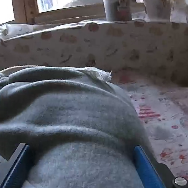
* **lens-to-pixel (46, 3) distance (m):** 1.01
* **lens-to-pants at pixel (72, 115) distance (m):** 0.13
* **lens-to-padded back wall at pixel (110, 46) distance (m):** 0.46
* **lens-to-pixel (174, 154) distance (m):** 0.18
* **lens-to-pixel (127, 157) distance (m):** 0.11
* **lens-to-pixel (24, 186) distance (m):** 0.08
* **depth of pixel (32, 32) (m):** 0.47
